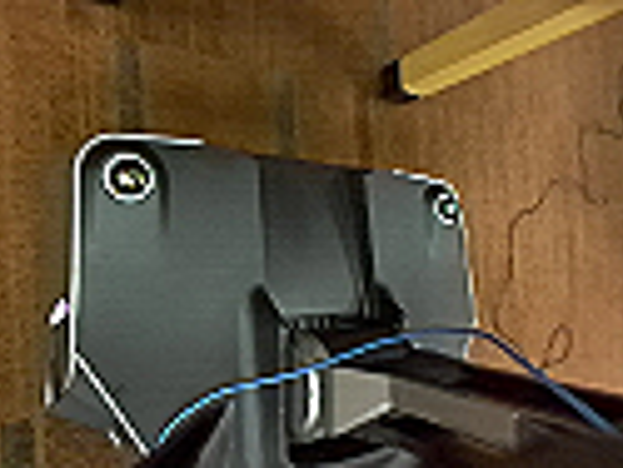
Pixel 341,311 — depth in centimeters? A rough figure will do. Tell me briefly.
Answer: Looks like 67 cm.
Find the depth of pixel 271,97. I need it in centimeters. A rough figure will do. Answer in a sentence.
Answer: The camera is 94 cm from pixel 271,97.
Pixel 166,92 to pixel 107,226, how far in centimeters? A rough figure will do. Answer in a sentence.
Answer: It comes to 41 cm.
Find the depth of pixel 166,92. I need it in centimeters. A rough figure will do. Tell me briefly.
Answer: Maybe 81 cm.
